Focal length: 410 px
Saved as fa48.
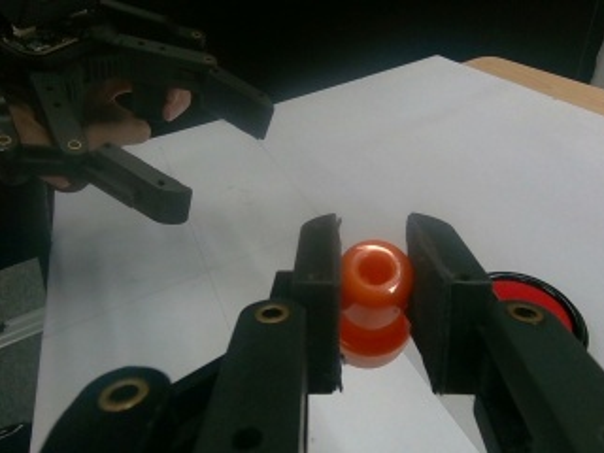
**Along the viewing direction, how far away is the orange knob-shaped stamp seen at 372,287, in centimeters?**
approx. 9 cm

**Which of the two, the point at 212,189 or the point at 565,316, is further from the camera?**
the point at 212,189

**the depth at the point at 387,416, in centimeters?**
approx. 19 cm

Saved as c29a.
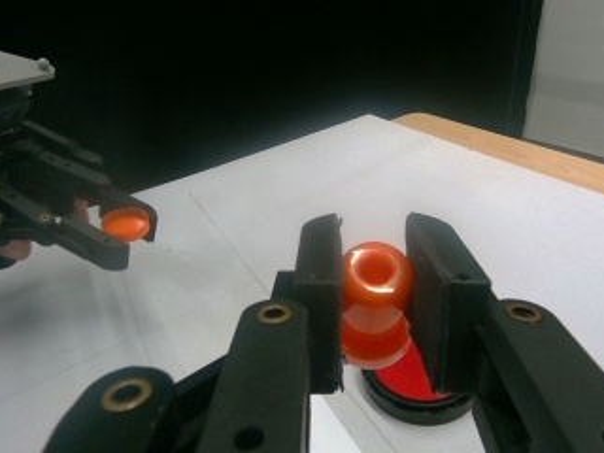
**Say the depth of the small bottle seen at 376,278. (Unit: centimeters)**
approx. 9 cm

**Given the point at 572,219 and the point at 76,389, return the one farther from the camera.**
the point at 572,219

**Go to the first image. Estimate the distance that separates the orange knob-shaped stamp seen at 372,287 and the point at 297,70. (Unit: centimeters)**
approx. 58 cm

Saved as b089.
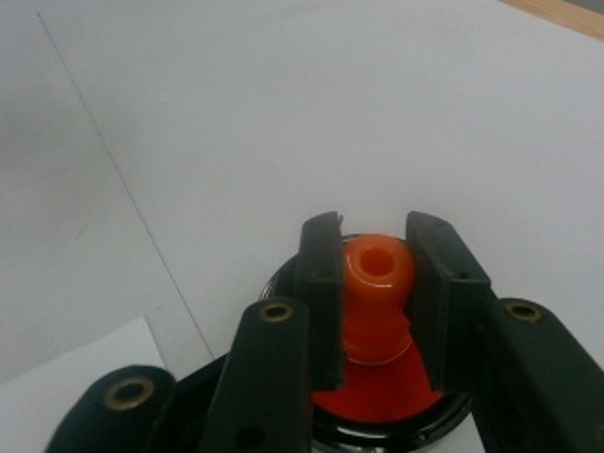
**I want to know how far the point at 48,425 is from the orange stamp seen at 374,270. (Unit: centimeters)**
approx. 10 cm

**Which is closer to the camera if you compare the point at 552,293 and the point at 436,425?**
the point at 436,425

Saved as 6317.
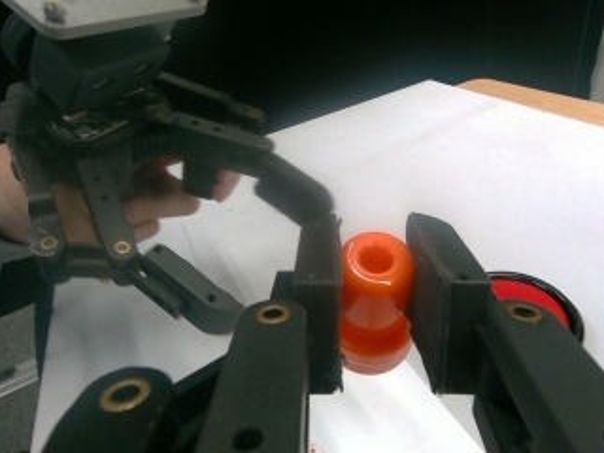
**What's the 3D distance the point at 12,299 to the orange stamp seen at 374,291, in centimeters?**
approx. 154 cm

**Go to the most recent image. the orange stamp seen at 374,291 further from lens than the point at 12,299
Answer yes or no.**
no

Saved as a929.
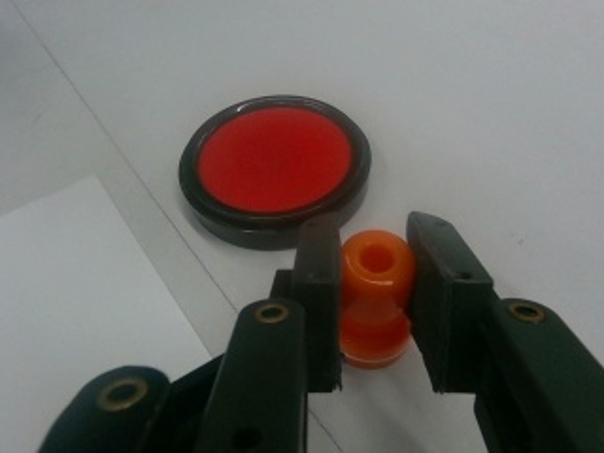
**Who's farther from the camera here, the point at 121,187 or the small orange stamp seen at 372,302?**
the point at 121,187

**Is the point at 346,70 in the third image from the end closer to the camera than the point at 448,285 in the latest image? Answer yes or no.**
no

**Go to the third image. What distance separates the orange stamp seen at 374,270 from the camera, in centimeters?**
approx. 10 cm

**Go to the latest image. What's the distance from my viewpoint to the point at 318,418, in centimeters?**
approx. 11 cm

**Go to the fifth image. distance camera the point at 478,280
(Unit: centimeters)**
approx. 7 cm

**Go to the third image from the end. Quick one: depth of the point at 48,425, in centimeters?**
approx. 12 cm

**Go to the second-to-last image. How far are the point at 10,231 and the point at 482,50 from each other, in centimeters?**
approx. 100 cm

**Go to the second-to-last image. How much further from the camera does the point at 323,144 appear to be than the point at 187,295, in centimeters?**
approx. 31 cm

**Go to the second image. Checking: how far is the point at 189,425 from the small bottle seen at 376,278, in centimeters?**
approx. 5 cm

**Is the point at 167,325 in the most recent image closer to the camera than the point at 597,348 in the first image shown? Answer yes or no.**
yes

